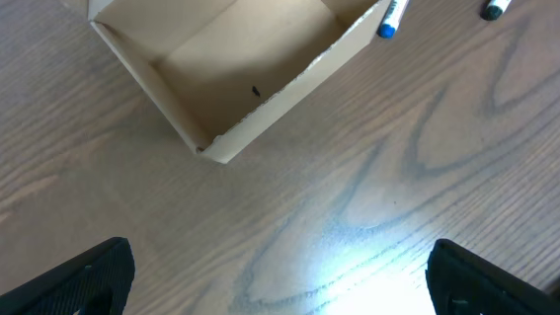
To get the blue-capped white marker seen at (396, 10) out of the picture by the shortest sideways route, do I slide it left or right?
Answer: right
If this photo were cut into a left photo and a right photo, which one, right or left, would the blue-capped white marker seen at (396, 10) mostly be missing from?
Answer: left
